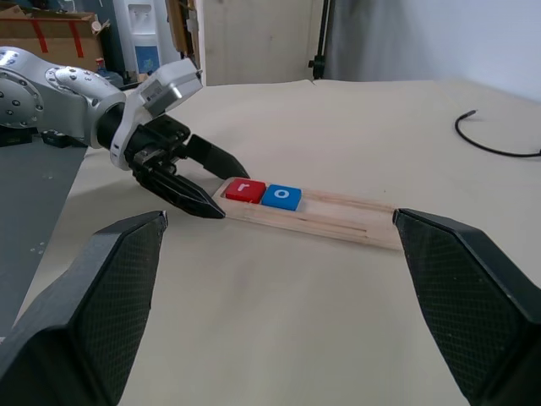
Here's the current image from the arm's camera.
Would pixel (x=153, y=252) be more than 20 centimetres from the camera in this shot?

no

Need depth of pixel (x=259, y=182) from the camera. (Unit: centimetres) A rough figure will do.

I'd say 34 centimetres.

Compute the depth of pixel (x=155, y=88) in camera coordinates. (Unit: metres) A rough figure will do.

Its depth is about 0.26 metres.

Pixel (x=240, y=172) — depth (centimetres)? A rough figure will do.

Pixel (x=240, y=172) sits about 36 centimetres away.

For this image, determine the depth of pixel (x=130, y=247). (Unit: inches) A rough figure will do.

Approximately 3 inches.

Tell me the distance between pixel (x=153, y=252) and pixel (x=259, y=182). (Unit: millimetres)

I'd say 248 millimetres.

